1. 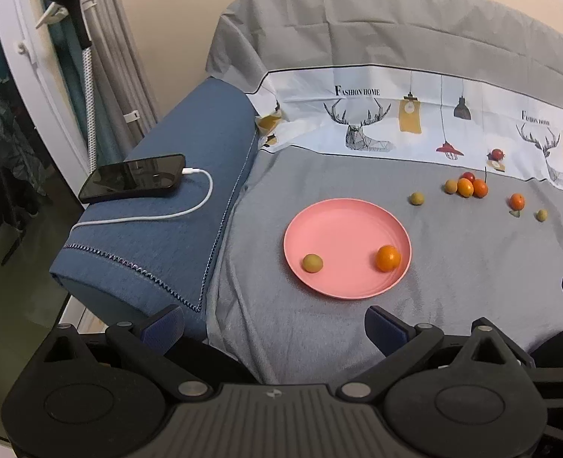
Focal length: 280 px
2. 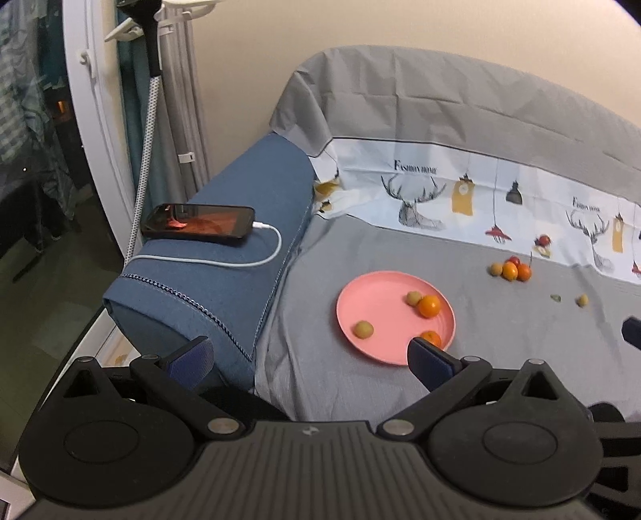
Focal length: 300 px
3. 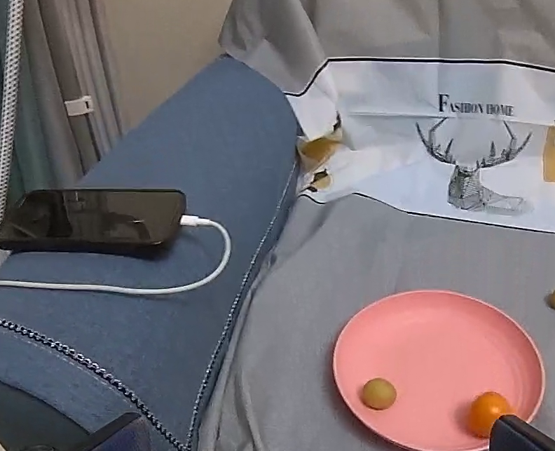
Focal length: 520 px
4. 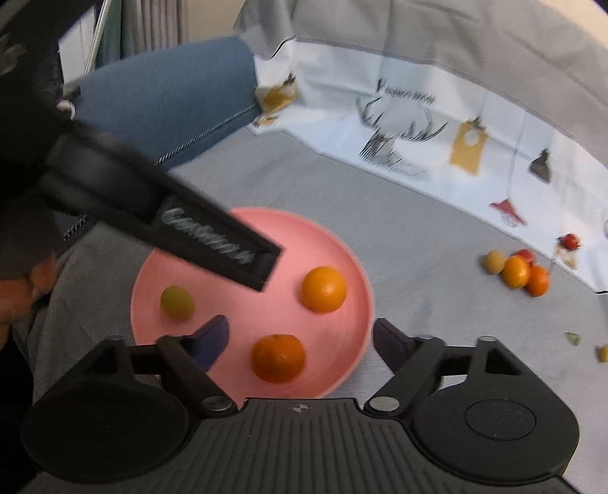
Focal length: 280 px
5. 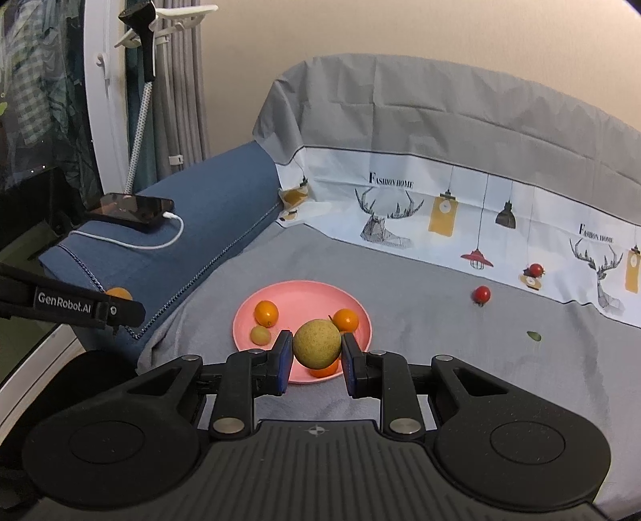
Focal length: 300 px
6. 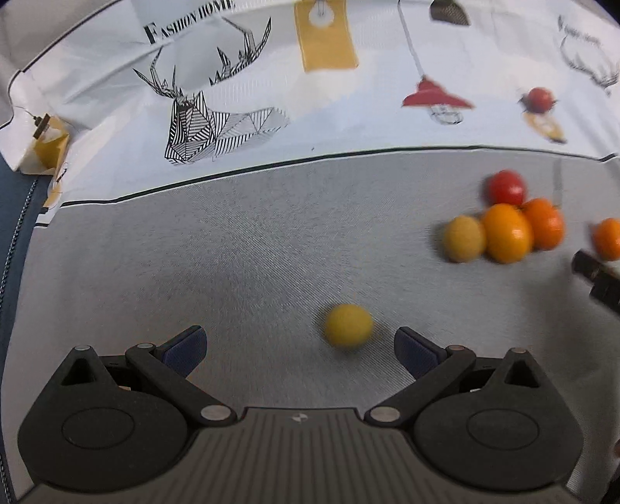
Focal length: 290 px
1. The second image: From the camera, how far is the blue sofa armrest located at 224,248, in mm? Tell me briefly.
Estimated at 385 millimeters.
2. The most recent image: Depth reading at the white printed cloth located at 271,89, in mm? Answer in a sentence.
That's 258 millimeters.
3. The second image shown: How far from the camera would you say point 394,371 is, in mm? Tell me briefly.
404 millimeters, roughly.
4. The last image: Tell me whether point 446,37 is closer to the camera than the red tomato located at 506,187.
no
